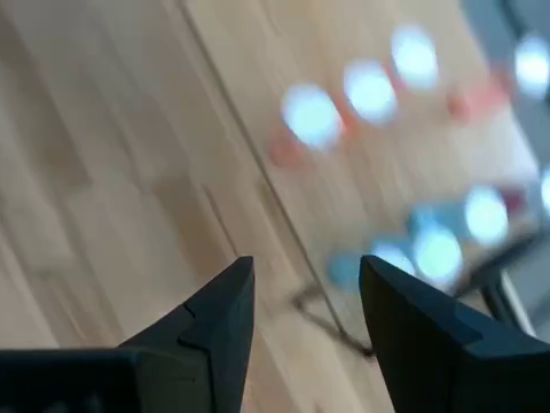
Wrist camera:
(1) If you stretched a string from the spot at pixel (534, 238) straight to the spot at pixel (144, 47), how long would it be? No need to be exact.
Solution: roughly 0.37 m
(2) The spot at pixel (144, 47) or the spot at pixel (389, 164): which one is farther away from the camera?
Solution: the spot at pixel (144, 47)
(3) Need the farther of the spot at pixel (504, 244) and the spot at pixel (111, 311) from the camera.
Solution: the spot at pixel (111, 311)
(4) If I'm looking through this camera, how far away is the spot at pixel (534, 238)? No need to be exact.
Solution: roughly 0.24 m
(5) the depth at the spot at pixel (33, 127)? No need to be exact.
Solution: roughly 0.34 m
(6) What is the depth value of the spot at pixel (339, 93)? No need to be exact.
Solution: roughly 0.25 m
